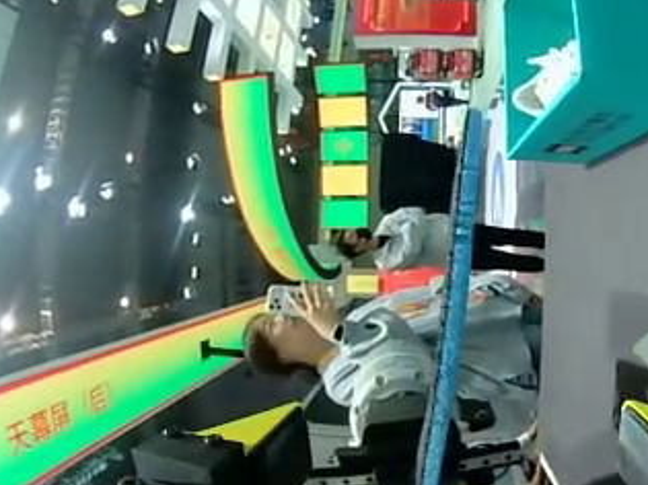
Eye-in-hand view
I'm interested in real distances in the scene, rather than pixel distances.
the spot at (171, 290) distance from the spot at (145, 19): 14 ft.
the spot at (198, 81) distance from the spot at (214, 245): 10 ft.
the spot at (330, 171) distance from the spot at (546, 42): 23 ft.
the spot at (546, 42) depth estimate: 2 ft.
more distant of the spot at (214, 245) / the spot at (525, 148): The spot at (214, 245).
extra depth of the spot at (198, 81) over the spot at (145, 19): 5 ft.
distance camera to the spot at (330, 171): 25 ft.
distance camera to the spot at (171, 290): 23 ft.
